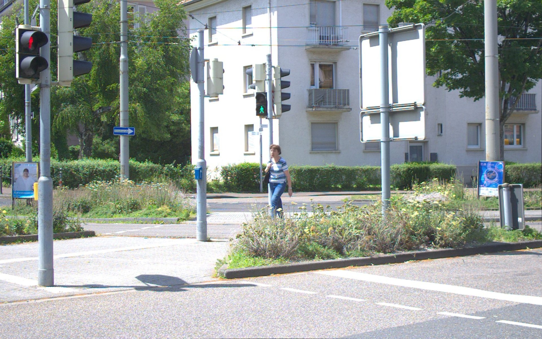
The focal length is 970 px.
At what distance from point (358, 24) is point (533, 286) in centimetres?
3666

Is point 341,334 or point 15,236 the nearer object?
point 341,334

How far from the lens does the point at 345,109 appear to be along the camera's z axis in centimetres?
4574

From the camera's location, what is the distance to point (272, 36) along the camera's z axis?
4619 cm

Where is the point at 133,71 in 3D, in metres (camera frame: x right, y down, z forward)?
(-5.15, -3.56, 36.89)

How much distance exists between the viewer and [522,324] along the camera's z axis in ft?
28.4

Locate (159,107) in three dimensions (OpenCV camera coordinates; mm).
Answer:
(-4528, -2393, 39805)

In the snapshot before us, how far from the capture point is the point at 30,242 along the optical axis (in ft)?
51.0

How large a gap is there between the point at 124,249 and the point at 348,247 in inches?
136

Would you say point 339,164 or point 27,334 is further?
point 339,164

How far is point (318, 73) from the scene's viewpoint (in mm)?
45873

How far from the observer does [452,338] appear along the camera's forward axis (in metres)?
7.89

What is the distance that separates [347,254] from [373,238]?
0.42m

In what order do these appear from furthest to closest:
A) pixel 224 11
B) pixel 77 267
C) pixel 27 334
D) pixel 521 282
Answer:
pixel 224 11
pixel 77 267
pixel 521 282
pixel 27 334

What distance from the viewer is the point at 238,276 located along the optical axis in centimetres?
1143

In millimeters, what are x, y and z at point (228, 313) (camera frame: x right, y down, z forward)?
(-383, 1385, 9119)

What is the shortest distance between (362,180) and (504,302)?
3280cm

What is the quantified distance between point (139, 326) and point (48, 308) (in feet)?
4.31

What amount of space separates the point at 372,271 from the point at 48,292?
422 centimetres

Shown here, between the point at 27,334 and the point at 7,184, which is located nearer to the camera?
the point at 27,334

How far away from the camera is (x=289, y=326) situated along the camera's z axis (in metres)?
8.45

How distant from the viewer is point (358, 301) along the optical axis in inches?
392

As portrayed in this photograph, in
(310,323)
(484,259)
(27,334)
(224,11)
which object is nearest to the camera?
(27,334)
